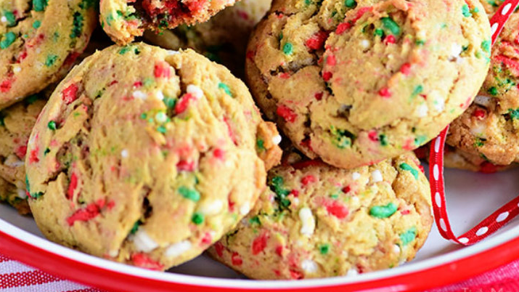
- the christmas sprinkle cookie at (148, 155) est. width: 6 centimeters
